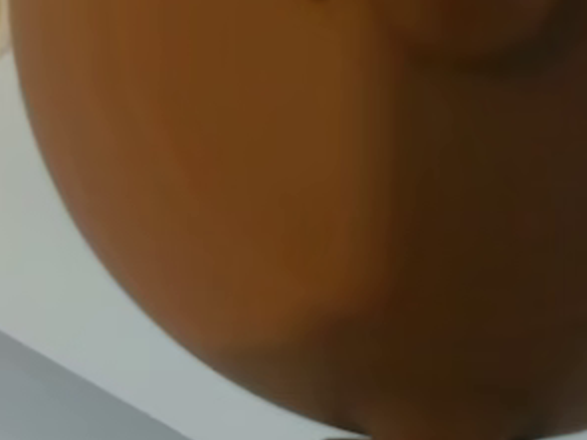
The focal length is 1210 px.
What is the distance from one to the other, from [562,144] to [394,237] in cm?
1.4

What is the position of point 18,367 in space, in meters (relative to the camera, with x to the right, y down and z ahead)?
(-0.086, 0.046, 0.398)

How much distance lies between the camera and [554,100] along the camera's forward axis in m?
0.088

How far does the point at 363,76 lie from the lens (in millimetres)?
87

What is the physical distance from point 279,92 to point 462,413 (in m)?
0.029

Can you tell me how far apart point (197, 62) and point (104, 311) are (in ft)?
0.913

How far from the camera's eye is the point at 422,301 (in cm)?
9.0

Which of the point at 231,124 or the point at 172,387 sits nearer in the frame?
the point at 231,124

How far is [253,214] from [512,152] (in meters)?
0.020

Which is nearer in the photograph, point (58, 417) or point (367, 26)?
point (367, 26)

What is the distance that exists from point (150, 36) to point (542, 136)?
0.030 m

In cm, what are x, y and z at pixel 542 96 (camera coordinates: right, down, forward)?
(1.8, -0.9, 8.8)

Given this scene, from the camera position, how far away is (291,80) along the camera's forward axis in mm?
89

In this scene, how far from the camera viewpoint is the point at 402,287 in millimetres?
90

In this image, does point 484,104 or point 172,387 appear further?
point 172,387

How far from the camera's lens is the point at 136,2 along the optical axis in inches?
3.59

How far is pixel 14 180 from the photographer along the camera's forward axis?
0.334 metres

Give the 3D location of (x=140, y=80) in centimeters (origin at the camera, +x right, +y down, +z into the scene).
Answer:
(-1.2, -1.1, 9.2)

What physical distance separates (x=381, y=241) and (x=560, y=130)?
0.016 m

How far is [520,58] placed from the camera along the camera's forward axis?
87mm

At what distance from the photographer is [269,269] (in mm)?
92
